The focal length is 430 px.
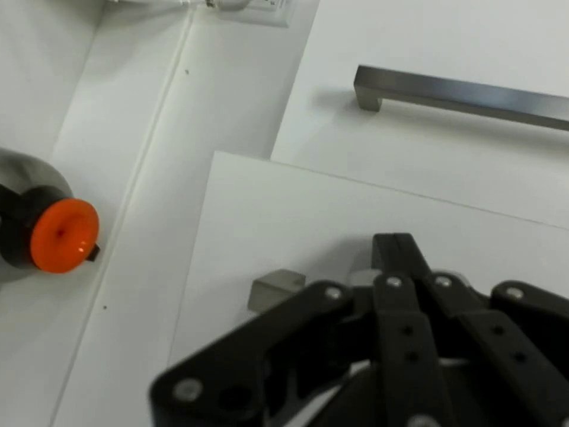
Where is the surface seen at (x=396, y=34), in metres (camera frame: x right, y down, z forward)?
(0.070, -0.113, 0.269)

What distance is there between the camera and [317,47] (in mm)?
279

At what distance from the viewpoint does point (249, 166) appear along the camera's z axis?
0.199 meters

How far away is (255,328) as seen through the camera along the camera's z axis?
0.105 m

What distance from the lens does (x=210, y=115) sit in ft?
2.185

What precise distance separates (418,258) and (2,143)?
668mm

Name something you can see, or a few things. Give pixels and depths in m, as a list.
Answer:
- steel handle [523, 107]: 0.218 m

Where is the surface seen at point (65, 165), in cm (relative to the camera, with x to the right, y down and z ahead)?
(-33.9, -7.4, 70.0)

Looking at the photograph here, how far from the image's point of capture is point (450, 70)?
0.838 ft

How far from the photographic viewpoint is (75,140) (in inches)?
27.87

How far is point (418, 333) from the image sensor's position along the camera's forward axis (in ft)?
0.309

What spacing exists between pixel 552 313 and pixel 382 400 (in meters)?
0.059

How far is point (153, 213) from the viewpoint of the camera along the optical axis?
0.657 meters

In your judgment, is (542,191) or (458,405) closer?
(458,405)

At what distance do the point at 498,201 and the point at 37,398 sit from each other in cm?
67.7

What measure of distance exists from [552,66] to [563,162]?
2.27 inches

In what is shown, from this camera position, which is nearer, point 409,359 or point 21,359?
point 409,359
